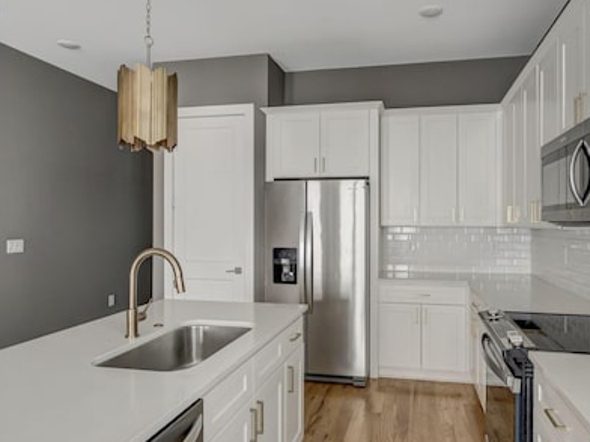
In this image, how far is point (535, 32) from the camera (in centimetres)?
353

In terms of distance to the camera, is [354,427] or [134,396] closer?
[134,396]

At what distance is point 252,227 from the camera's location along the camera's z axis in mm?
4026

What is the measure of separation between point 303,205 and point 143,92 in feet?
6.83

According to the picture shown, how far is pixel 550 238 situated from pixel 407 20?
1981 mm

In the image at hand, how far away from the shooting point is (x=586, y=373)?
1.39 metres

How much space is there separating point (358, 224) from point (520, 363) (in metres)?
2.24

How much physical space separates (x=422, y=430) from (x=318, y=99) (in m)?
3.10

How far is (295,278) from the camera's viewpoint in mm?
3915

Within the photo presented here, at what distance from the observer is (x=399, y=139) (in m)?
4.04

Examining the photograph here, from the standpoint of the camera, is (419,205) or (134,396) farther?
(419,205)

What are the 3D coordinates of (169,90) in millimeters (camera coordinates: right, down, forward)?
(-556, -581, 2094)

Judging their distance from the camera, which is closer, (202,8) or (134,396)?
(134,396)

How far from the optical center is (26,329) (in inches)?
168

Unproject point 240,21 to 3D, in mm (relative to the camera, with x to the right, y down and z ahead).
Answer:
(-405, -1505, 3513)

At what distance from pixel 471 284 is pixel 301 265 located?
1396 millimetres

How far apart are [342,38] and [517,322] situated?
2643 mm

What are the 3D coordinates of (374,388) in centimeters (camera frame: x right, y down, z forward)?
(65, 136, 367)

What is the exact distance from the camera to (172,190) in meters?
4.24

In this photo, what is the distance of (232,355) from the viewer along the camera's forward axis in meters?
1.67

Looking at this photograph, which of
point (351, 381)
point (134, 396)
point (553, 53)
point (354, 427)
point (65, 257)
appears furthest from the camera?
point (65, 257)

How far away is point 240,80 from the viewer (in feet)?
14.0

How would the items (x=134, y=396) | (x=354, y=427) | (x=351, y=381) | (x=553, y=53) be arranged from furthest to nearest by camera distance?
(x=351, y=381)
(x=354, y=427)
(x=553, y=53)
(x=134, y=396)
